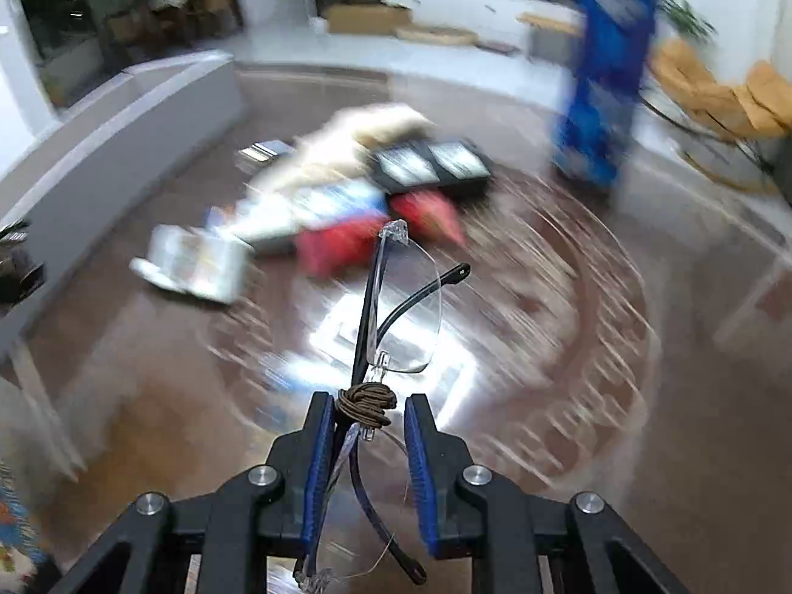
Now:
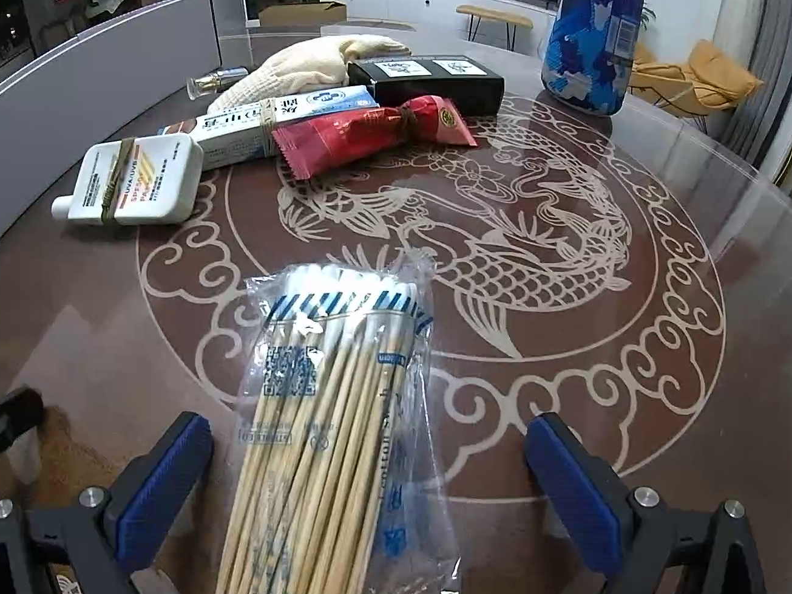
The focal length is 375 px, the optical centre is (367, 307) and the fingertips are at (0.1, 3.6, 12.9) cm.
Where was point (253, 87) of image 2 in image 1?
[288, 182]
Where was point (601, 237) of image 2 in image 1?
[545, 341]
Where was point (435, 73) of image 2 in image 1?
[436, 175]
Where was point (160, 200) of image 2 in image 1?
[218, 285]
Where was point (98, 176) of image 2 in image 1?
[169, 254]
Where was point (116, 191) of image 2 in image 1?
[184, 270]
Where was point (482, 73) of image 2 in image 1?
[479, 169]
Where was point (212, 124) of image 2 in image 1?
[256, 217]
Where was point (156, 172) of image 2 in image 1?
[213, 262]
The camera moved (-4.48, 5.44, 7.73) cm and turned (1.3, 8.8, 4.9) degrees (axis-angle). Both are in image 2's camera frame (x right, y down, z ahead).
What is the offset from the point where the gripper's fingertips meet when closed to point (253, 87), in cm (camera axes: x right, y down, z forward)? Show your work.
In image 1: (288, 182)
Lens distortion: too large to triangulate
Estimated depth ≈ 21.1 cm
Right of the camera ≈ -7.7 cm
Down from the camera ≈ -14.7 cm
Offset = (right, down, depth) − fingertips = (-7.7, -14.7, 21.1) − (0.1, 3.6, 12.9) = (-7.8, -18.3, 8.2) cm
Between the fingers? no
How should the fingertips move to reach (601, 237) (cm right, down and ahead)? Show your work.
In image 1: (545, 341)
Lens distortion: too large to triangulate
Estimated depth ≈ 17.1 cm
Right of the camera ≈ 12.6 cm
Down from the camera ≈ -3.8 cm
Offset = (right, down, depth) − fingertips = (12.6, -3.8, 17.1) − (0.1, 3.6, 12.9) = (12.5, -7.4, 4.2) cm
Between the fingers? no
